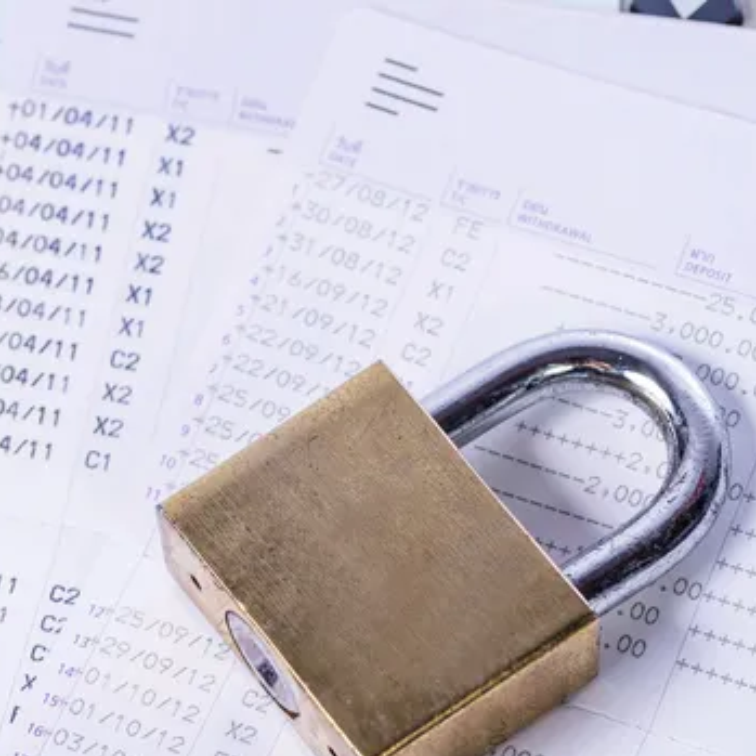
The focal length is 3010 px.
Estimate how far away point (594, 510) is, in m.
0.415
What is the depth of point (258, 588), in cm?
39.5
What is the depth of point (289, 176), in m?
0.442
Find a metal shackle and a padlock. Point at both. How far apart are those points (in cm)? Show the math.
Metal shackle: at (646, 393), depth ≈ 40.5 cm
Padlock: at (427, 562), depth ≈ 39.4 cm
Offset across the image ≈ 3.8 cm
Depth offset = 40.5 − 39.4 = 1.1 cm
Total distance = √(offset across the image² + depth offset²) = √(3.8² + 1.1²) = 4.0 cm
